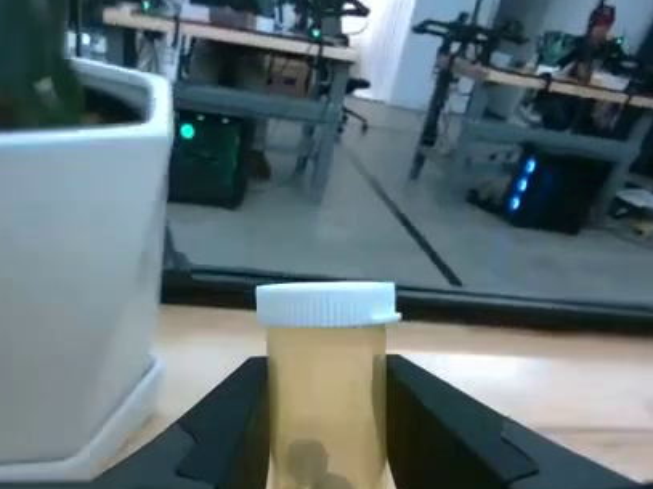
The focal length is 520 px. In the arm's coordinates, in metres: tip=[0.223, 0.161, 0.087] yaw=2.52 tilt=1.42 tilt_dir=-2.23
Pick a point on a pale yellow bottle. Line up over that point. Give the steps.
Pale yellow bottle: pixel (324, 321)
Where the gripper would land: (322, 379)
Gap right in the image ≈ -0.005 m
Gap up in the image ≈ -0.008 m, ignoring height (the point only appears above the landing spot because of the viewpoint)
Image right, in the arm's axes = (cos(yaw), sin(yaw)) = (cos(2.52), sin(2.52)) = (-0.813, 0.582)
Image up, in the arm's axes = (-sin(yaw), cos(yaw)) = (-0.582, -0.813)
Move = gap right × image right + gap up × image up = -0.005 × (-0.813, 0.582) + (-0.008) × (-0.582, -0.813) = (0.009, 0.004) m
New position = tip + move = (0.223, 0.161) + (0.009, 0.004) = (0.232, 0.165) m
Distance to move = √(0.009² + 0.004²) = 0.010 m
Lined up to begin with (within 0.02 m)? 0.010 < 0.02, so yes
